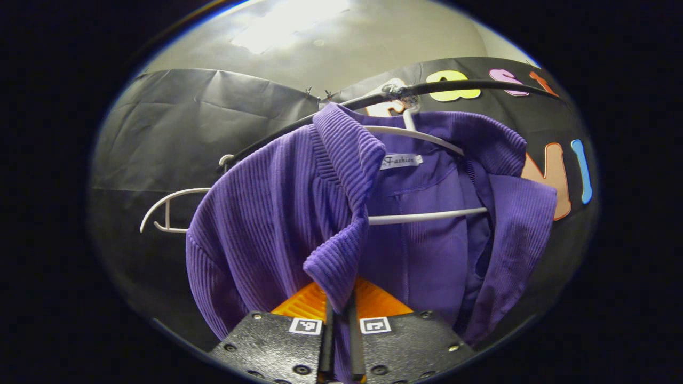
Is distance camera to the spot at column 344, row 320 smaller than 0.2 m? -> yes
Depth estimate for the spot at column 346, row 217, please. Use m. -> It's about 0.109 m away.
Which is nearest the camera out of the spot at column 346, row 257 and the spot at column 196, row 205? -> Pretty sure it's the spot at column 346, row 257.
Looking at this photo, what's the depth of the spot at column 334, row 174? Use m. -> It's 0.111 m away.
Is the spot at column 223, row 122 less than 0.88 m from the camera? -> yes
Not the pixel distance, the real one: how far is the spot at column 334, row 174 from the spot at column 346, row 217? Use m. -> Straight line: 0.033 m.
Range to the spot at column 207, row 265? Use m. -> The depth is 0.087 m.
